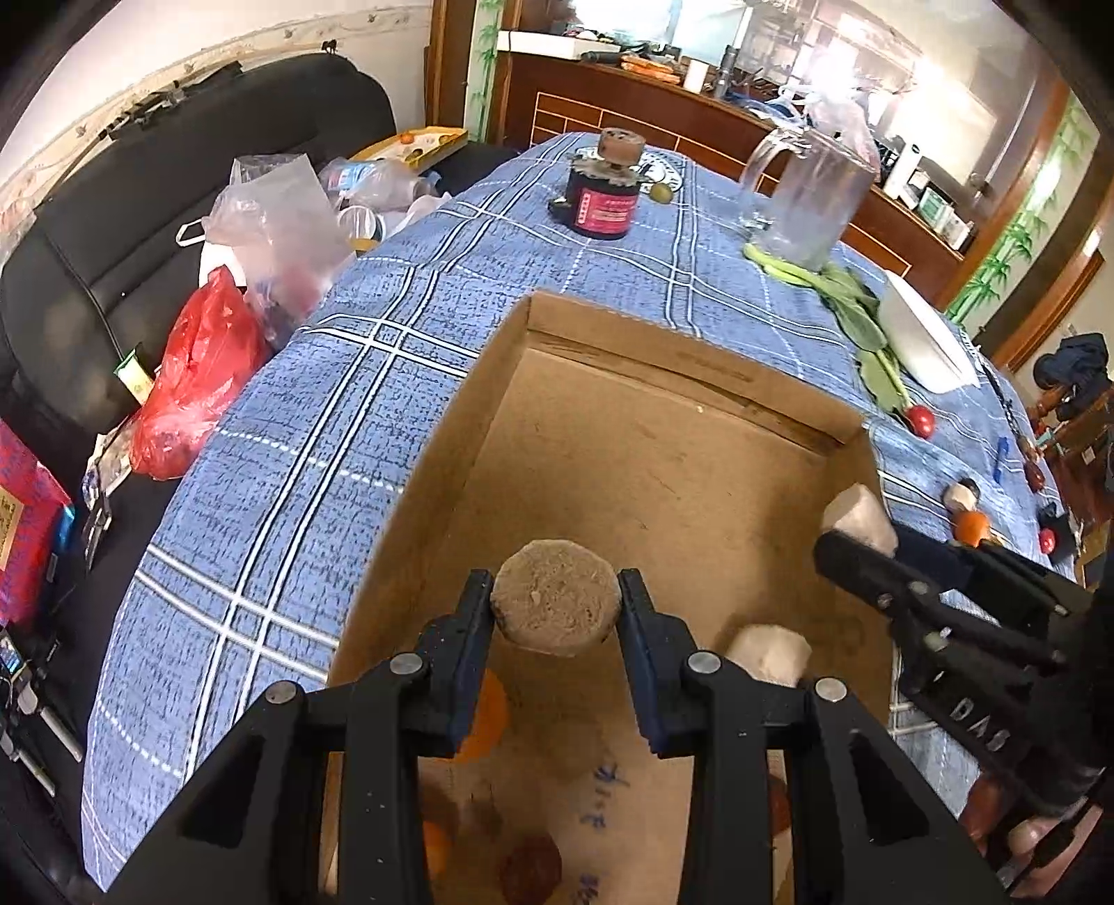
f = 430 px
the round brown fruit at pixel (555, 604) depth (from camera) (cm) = 9.6
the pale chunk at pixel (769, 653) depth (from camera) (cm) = 13.3
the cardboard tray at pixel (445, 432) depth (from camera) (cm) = 15.4
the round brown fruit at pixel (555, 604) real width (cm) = 3.1
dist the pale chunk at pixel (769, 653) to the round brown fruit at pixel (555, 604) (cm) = 9.4
